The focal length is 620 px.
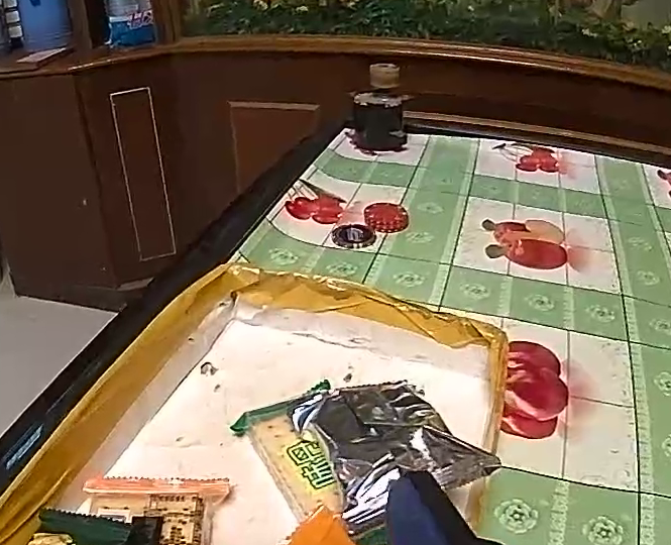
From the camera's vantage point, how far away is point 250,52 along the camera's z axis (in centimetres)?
137.9

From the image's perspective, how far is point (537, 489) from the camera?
0.300 meters

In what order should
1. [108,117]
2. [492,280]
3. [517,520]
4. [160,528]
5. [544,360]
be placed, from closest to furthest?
1. [160,528]
2. [517,520]
3. [544,360]
4. [492,280]
5. [108,117]

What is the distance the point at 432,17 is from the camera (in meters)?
1.327

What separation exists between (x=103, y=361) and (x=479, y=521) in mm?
253

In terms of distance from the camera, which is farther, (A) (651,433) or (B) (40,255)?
(B) (40,255)

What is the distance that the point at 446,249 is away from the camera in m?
0.506

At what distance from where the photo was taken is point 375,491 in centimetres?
24.1

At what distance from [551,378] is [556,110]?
105.0 cm

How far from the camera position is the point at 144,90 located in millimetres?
1443

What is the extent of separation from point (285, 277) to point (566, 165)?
0.433 m

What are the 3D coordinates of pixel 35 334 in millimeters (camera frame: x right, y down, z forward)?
(-841, 172, 1608)

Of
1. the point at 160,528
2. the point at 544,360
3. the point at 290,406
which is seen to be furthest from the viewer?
the point at 544,360

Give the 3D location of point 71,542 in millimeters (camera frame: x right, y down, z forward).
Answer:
(-108, 115, 229)

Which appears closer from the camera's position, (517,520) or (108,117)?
(517,520)

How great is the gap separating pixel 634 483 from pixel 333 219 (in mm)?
341

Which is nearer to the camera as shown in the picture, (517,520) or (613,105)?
(517,520)

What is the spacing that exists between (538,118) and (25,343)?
1445 mm

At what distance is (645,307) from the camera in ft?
1.447

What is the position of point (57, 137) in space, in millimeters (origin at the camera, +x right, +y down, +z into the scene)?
(-689, -353, 1440)

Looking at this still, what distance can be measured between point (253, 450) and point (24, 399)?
4.295 ft

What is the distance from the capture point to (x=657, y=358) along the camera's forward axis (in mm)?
391

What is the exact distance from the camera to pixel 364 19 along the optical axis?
4.421ft
